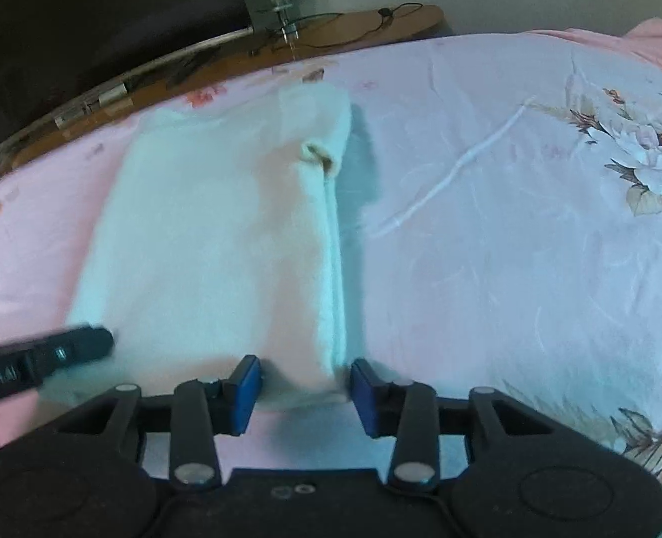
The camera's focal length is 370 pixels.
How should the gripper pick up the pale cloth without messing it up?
Pinch all its layers together and lift slowly

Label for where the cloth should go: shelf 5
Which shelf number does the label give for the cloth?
Shelf 5

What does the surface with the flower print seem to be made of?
Thin woven fabric

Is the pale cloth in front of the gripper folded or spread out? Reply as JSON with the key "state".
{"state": "folded"}

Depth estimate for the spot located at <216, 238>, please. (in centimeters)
Around 18.8 cm.

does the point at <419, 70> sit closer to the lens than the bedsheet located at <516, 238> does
No.

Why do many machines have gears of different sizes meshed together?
Gears of different sizes let a machine trade speed for turning force, or the other way round.

